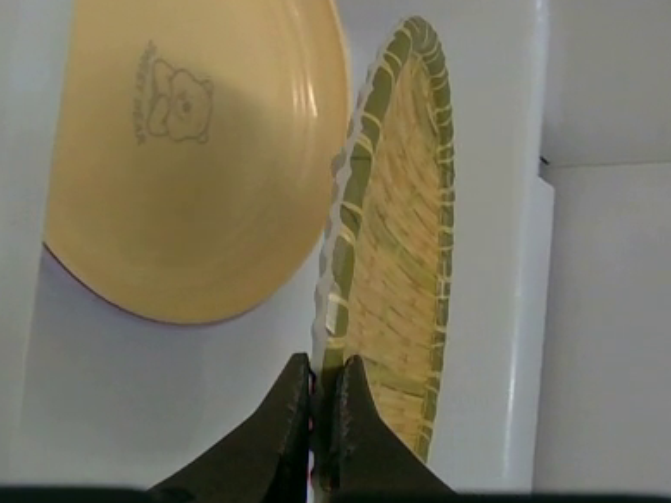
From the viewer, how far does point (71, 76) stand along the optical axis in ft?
0.833

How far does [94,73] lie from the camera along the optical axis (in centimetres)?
26.2

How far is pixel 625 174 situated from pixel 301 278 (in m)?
0.517

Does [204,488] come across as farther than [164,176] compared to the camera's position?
No

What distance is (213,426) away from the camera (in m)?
0.352

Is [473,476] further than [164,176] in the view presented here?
Yes

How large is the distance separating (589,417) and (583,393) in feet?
0.091

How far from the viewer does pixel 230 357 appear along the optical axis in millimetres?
362

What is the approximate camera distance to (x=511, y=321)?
0.373 meters

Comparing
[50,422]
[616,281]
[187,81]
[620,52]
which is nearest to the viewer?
[50,422]

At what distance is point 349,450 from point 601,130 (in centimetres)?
66.1

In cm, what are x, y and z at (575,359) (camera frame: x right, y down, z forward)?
(27.8, 12.5, 77.2)

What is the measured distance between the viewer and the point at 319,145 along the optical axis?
37.5 cm

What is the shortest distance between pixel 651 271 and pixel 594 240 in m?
0.073

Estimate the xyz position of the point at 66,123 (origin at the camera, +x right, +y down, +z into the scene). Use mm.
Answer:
(-97, -46, 248)

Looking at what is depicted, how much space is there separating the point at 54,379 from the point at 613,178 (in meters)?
0.680

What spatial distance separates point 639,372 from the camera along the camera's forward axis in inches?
28.81

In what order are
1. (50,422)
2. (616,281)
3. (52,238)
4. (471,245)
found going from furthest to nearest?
1. (616,281)
2. (471,245)
3. (50,422)
4. (52,238)

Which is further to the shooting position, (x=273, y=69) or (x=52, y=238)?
(x=273, y=69)

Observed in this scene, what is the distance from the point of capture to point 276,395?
0.386ft

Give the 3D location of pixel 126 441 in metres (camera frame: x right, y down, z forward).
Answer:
(-0.095, 0.087, 0.307)

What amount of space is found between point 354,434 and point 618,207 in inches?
29.62

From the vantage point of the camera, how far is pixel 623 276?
757 millimetres
